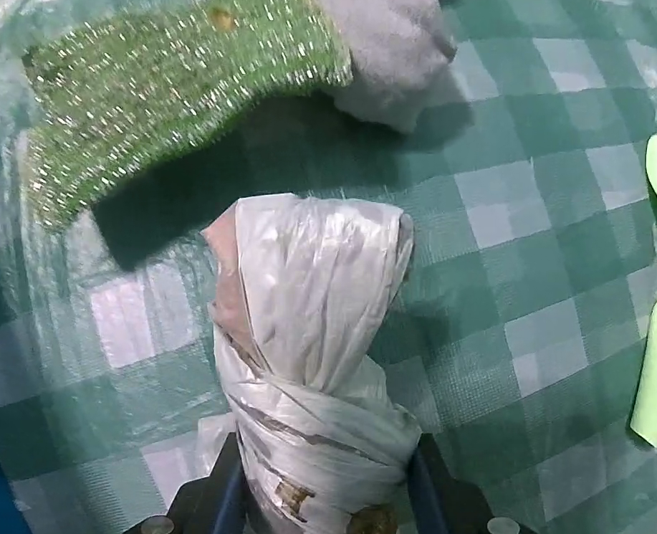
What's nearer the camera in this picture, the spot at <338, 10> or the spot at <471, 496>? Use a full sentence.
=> Of the spot at <338, 10> and the spot at <471, 496>, the lower depth value goes to the spot at <471, 496>.
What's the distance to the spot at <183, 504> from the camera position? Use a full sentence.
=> The range from the camera to the spot at <183, 504> is 0.078 m.
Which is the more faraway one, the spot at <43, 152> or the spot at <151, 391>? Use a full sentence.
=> Of the pair the spot at <43, 152> and the spot at <151, 391>, the one farther out is the spot at <151, 391>.
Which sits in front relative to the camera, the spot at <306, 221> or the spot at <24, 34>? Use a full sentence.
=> Looking at the spot at <306, 221> and the spot at <24, 34>, what sits nearer the lens is the spot at <306, 221>.
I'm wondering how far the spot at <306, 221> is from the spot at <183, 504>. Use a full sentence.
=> From the spot at <183, 504> to the spot at <306, 221> it is 0.064 m.
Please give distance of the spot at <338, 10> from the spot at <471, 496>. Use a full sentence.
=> The distance from the spot at <338, 10> to the spot at <471, 496> is 0.140 m.
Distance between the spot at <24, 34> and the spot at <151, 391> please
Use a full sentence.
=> As the crow flies, the spot at <24, 34> to the spot at <151, 391> is 0.177 m.
